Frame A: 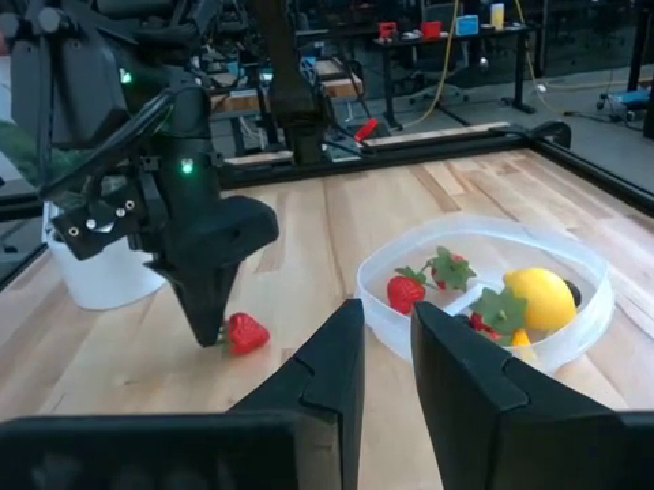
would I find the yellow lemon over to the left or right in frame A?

right

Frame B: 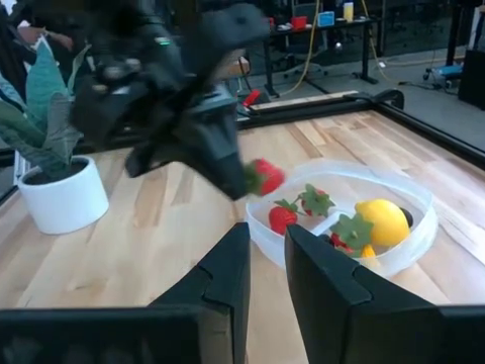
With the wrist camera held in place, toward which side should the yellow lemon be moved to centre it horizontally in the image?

left

